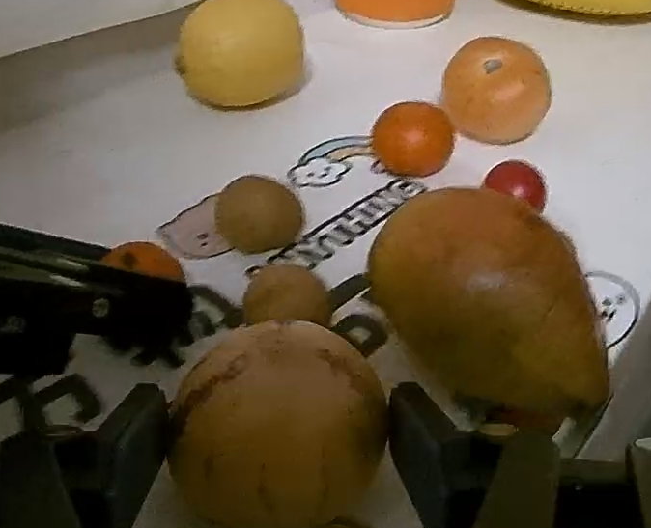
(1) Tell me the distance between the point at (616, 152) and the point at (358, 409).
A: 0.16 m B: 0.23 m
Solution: B
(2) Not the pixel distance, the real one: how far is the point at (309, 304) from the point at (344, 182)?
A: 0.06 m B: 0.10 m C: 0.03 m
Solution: B
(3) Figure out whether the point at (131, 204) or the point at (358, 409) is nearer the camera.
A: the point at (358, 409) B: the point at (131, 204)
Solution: A
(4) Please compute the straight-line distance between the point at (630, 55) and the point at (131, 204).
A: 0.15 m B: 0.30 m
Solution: B
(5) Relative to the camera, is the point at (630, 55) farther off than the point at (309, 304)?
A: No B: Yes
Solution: B
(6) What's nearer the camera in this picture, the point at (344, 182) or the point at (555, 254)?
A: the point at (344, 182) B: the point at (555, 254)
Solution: B
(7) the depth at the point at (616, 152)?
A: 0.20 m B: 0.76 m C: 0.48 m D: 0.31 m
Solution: D
